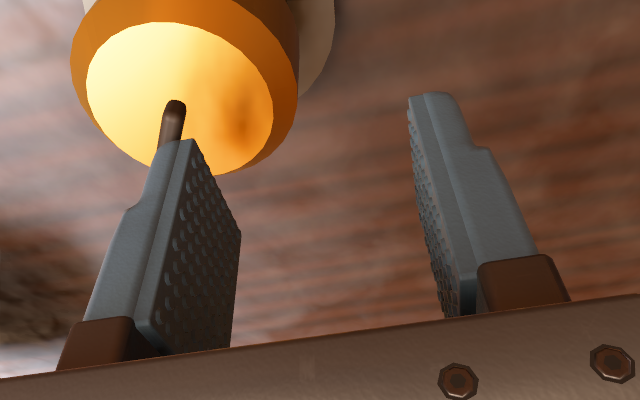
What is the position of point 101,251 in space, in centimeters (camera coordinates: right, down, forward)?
(-13.4, 3.2, 30.3)

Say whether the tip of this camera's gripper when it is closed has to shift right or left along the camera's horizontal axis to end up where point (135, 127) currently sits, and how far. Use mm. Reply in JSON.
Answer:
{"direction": "left", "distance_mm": 55}

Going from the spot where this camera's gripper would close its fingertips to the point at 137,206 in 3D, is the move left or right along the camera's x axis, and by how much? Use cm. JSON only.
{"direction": "left", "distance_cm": 3.8}

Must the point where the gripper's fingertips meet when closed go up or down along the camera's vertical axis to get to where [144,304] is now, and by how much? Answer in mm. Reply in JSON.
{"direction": "down", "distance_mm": 26}

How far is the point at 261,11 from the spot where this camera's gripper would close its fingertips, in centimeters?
4.9

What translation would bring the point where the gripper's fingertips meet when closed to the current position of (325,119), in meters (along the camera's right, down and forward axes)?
(0.004, -0.031, 0.103)

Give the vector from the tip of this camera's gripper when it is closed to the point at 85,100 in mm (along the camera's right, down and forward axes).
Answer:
(-68, -22, 15)

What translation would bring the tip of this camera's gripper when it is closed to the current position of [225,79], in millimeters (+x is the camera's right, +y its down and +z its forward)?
(-25, -27, 8)

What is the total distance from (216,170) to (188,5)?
5.4cm

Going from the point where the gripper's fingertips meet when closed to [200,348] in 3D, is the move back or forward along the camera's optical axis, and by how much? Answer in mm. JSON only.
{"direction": "back", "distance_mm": 28}

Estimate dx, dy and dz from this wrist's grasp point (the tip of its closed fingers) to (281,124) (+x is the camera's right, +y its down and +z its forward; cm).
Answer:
(-1.1, -1.7, 2.4)

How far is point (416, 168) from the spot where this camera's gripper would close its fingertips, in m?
0.027

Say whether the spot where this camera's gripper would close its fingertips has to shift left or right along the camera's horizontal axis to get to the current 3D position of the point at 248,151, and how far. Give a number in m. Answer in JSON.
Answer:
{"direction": "left", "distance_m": 0.021}

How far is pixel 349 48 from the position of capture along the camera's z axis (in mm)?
209

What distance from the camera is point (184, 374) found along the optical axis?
0.068 meters

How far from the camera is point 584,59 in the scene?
21.3cm

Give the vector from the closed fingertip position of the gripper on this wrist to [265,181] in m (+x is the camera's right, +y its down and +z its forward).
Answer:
(-0.028, -0.003, 0.131)

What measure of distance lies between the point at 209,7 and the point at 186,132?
0.039m

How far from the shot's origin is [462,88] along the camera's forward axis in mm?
223

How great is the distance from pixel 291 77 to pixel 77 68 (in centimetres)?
6.1
